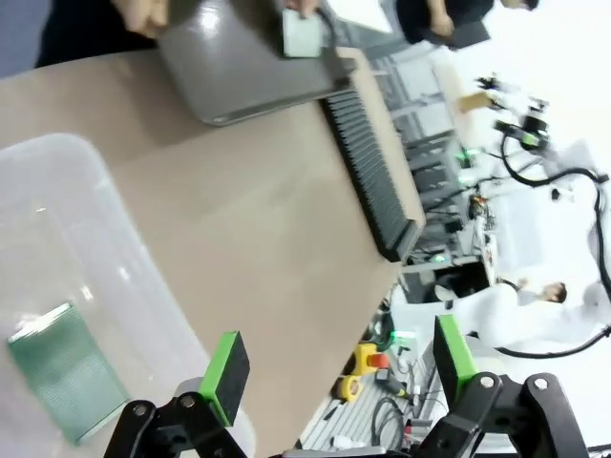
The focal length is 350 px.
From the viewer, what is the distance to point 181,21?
14.08 inches

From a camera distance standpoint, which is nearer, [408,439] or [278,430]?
[278,430]

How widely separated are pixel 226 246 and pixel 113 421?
0.256m

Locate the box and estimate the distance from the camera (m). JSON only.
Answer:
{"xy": [143, 276], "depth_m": 0.250}

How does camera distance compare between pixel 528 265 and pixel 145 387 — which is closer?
pixel 145 387

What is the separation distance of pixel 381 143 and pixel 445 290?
2580mm

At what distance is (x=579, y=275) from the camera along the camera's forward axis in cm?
331.5

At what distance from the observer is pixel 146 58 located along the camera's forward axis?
375mm

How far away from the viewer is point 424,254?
3.056 metres

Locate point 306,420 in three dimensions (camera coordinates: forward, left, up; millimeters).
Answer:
(499, -3, -297)

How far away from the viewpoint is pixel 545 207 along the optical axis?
11.188 feet

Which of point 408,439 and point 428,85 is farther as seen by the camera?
point 428,85

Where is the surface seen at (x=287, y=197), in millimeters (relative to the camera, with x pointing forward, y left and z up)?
(561, 28, 59)

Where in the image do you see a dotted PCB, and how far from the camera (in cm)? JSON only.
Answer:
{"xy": [67, 372], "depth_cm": 25.1}

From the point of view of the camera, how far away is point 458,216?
7.999ft

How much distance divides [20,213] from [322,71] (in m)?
0.567

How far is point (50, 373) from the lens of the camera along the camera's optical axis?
23.7cm

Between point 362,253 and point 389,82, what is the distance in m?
3.693

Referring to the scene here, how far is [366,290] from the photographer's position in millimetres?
716
